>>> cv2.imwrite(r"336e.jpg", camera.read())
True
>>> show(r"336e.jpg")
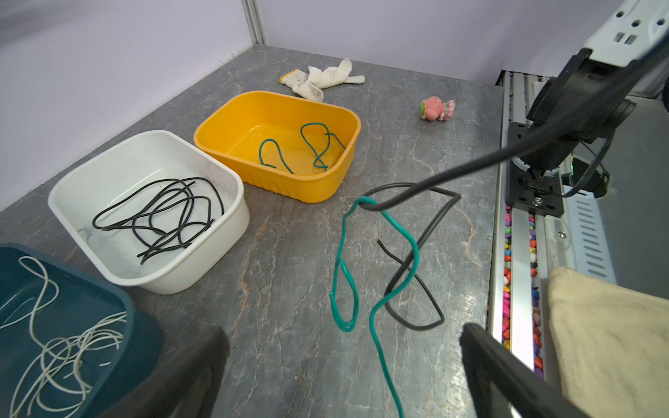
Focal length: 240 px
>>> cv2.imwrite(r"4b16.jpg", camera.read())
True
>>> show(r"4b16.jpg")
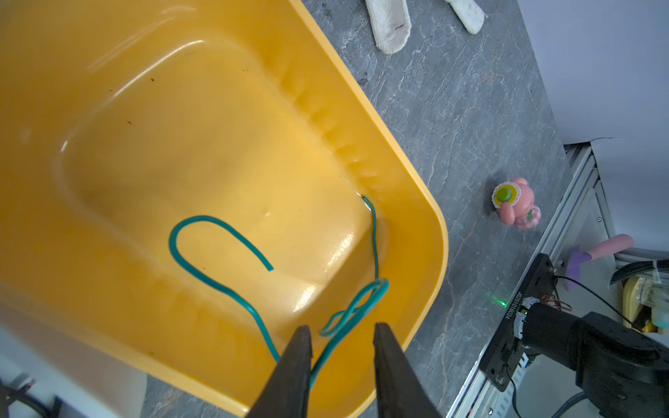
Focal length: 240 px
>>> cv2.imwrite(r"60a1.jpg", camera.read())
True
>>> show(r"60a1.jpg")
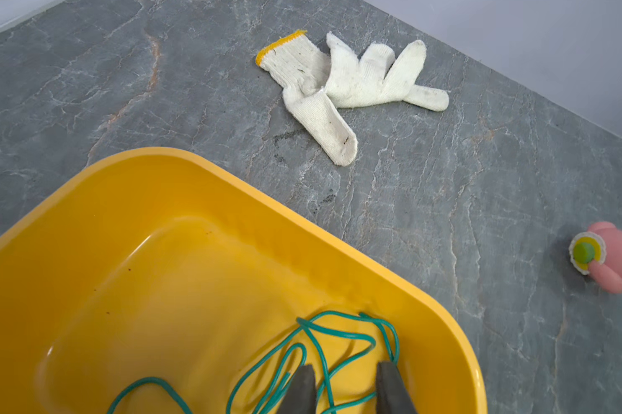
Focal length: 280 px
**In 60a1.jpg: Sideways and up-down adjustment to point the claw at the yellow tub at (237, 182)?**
left 58 millimetres / up 33 millimetres

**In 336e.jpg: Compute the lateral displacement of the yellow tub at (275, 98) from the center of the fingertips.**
left 110 millimetres

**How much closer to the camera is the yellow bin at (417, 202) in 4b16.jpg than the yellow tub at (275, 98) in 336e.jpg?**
252 millimetres

